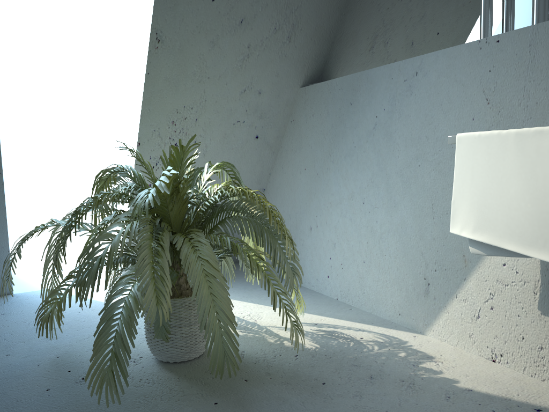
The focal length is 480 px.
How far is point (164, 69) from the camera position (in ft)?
7.98

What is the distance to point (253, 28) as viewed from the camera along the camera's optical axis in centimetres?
249

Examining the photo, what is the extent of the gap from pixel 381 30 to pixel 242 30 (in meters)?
0.71

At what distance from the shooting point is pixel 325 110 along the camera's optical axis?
105 inches

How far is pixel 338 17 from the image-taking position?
266cm

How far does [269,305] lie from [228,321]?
3.60 ft

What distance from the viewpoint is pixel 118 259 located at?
1.67 meters

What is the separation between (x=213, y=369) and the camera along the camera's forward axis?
155cm

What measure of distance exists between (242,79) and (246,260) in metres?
1.34

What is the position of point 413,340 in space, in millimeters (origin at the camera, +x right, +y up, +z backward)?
(603, -584, -2068)

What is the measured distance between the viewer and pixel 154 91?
8.17 feet

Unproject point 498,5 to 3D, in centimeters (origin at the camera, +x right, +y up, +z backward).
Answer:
(87, 78, -184)

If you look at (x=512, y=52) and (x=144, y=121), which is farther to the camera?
(x=144, y=121)

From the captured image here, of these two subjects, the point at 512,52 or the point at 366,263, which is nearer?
the point at 512,52

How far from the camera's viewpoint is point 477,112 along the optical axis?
181 cm

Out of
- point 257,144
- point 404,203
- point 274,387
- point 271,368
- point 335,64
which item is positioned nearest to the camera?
point 274,387

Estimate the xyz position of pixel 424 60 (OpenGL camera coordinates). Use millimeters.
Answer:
(638, 617, -2023)

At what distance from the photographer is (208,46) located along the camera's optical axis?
96.4 inches

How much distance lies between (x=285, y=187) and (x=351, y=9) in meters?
1.13

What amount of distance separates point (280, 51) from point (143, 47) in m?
0.74

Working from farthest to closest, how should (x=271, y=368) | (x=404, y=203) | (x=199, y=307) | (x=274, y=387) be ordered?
(x=404, y=203), (x=271, y=368), (x=274, y=387), (x=199, y=307)

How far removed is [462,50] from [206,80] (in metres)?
1.32

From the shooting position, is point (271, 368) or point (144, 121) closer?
point (271, 368)
